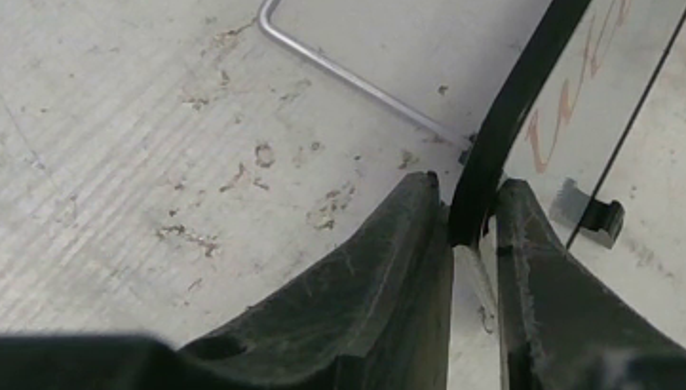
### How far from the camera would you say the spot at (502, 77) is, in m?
Maybe 0.338 meters.

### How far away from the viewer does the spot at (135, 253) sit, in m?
Maybe 0.313 meters.

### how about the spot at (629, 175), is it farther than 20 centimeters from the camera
yes

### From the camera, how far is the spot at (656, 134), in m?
Roughly 0.353 meters from the viewpoint.

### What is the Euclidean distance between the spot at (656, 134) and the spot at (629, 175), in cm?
It comes to 2.4 centimeters.

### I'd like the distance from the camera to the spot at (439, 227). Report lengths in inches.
It's roughly 5.2 inches from the lens.

